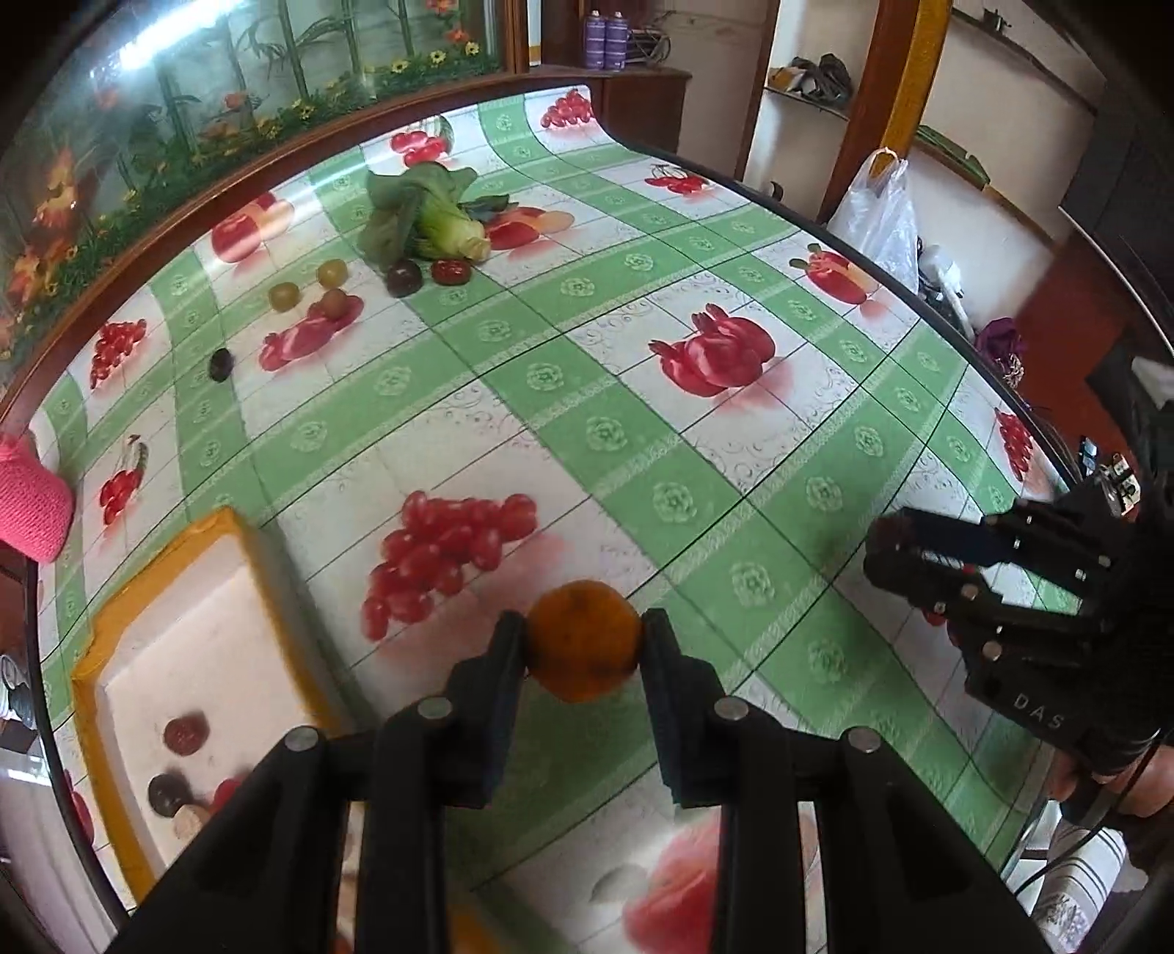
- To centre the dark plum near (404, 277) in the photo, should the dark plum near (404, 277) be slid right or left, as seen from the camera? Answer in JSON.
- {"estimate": "right"}
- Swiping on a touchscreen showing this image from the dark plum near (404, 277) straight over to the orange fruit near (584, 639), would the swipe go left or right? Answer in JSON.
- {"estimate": "right"}
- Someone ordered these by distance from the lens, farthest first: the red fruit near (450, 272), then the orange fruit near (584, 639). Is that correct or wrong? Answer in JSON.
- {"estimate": "correct"}
